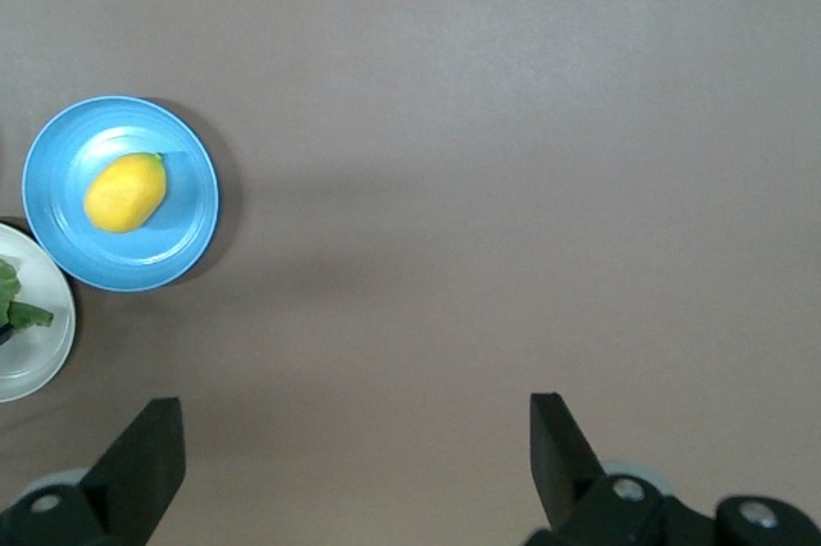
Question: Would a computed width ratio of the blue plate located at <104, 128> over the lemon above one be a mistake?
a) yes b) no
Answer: b

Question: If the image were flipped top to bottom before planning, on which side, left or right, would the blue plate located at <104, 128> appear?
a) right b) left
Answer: b

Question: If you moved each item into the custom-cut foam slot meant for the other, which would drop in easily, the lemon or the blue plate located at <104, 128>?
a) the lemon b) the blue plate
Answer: a

